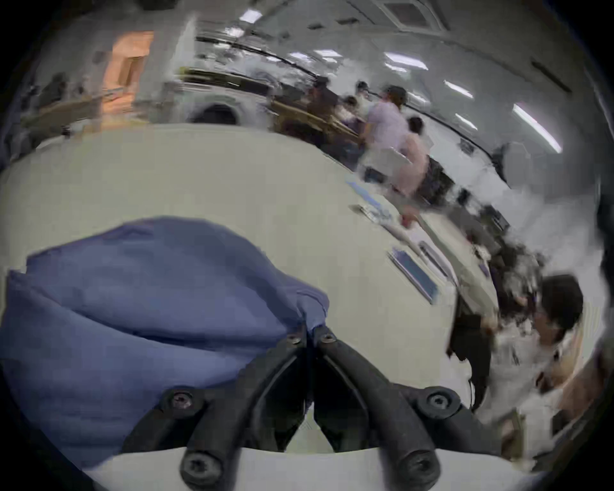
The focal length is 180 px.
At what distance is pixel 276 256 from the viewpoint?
235mm

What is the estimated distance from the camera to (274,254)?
0.235 m

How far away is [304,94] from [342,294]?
1.629 meters

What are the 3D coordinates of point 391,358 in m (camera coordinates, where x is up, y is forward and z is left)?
(-0.138, 0.181, -0.103)

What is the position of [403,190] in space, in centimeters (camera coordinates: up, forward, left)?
(52.9, 154.4, -92.1)

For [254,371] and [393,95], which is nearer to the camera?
[254,371]

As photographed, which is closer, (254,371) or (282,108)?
(254,371)

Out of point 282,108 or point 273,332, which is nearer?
point 273,332

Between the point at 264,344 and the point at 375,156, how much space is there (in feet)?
4.099

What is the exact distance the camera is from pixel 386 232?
0.478 metres

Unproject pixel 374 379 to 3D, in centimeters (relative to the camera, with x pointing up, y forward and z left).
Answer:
(-5.6, 6.0, -2.8)

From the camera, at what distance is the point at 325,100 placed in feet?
3.470

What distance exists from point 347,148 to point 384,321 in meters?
1.397

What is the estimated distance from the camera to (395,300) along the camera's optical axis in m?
0.266

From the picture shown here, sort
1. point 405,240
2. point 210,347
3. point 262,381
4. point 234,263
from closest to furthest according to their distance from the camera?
1. point 262,381
2. point 210,347
3. point 234,263
4. point 405,240

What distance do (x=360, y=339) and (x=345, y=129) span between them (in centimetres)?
158.9

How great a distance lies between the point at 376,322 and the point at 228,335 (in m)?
0.185

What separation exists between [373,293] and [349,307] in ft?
0.204

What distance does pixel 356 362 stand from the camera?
7.2cm

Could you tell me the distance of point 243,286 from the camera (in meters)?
0.144

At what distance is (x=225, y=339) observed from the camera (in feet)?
0.353

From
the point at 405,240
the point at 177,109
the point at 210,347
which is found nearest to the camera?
the point at 210,347

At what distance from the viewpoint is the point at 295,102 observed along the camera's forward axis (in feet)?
3.178
